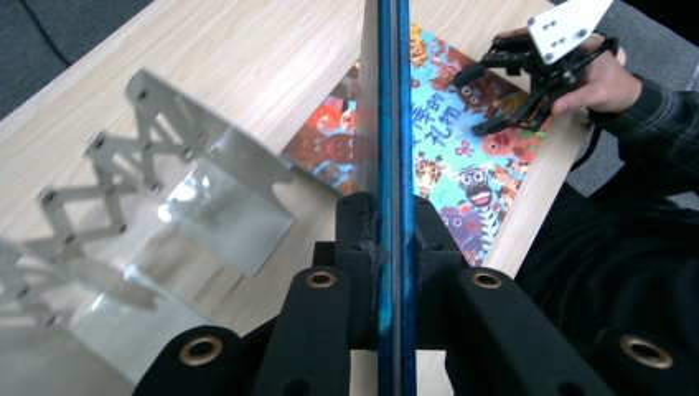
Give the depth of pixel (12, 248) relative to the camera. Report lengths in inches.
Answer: 9.9
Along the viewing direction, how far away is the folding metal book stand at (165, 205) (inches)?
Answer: 16.1
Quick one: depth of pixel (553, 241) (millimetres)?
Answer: 535
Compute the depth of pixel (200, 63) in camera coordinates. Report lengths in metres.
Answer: 0.470
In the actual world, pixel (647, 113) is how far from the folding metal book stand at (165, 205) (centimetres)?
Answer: 57.8
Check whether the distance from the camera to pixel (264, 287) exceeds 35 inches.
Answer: no
